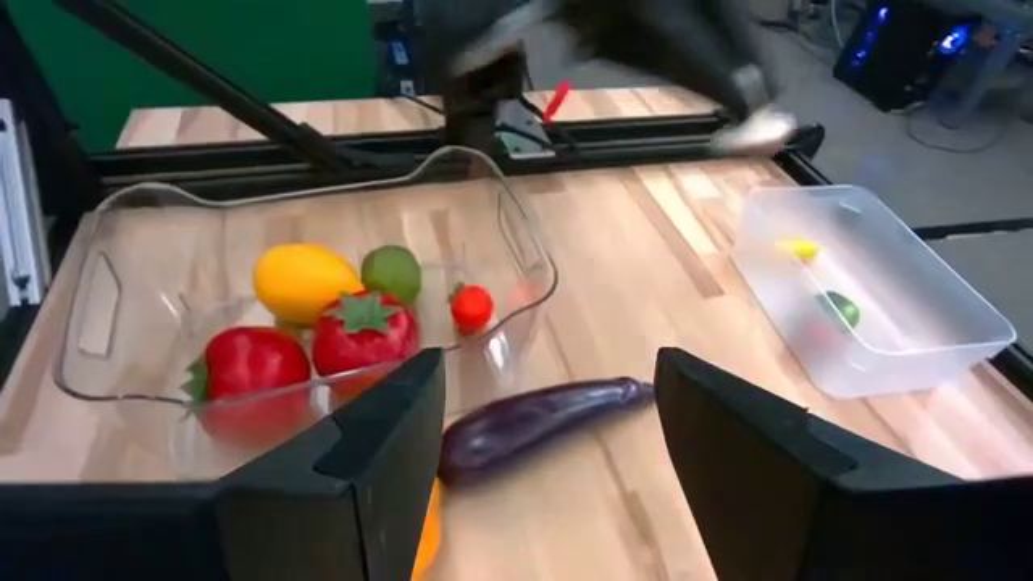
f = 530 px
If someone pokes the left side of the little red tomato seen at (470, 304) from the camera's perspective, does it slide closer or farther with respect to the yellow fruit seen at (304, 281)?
farther
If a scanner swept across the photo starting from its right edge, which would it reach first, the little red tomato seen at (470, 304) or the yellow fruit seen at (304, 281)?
the little red tomato
